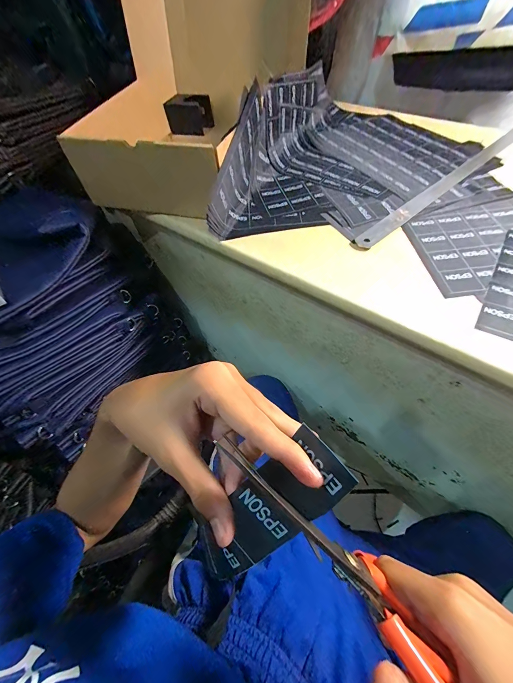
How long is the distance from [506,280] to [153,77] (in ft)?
2.43

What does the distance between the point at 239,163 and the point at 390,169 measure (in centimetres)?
26.7

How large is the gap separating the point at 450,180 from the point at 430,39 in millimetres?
310

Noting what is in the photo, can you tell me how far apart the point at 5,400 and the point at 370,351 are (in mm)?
570

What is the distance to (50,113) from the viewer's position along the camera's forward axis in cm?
77.5

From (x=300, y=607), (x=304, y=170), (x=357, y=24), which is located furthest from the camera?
(x=357, y=24)

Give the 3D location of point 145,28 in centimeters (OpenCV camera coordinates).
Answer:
(-20.6, -57.6, 64.9)

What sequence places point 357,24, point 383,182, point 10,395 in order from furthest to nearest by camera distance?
point 357,24
point 383,182
point 10,395

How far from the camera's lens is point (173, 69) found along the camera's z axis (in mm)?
694

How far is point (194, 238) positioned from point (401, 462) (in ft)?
1.99

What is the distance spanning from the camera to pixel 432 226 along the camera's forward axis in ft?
1.45

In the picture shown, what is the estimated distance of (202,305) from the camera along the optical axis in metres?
0.70

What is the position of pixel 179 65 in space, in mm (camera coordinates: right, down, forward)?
(-154, -550, 692)

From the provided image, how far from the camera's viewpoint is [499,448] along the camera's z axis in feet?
1.25

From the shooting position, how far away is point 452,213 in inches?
17.99

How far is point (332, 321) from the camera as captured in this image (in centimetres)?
43.8

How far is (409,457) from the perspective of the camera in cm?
56.4

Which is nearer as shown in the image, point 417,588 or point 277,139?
point 417,588

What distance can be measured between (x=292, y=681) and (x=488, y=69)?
3.356 ft

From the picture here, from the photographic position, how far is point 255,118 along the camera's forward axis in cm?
51.2

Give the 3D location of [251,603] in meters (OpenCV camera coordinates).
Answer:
(-0.005, 0.311, 0.298)

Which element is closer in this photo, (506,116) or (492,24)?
(492,24)

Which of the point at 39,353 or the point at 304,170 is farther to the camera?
the point at 304,170
